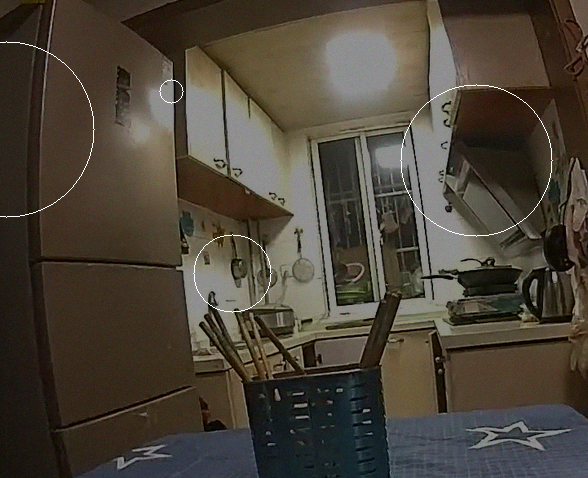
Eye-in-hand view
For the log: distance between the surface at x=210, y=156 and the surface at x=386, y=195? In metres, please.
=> roughly 1.78 meters
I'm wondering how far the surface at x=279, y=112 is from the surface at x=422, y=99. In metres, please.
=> roughly 1.01 meters
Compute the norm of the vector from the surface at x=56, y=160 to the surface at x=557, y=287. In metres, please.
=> roughly 1.65 meters
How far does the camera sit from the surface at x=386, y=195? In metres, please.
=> roughly 3.80 meters
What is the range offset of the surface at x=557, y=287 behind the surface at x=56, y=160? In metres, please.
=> roughly 0.62 meters
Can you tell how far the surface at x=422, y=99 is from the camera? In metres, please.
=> roughly 3.42 meters
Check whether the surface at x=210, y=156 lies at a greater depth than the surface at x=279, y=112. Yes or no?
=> no
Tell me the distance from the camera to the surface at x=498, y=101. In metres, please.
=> roughly 1.82 meters
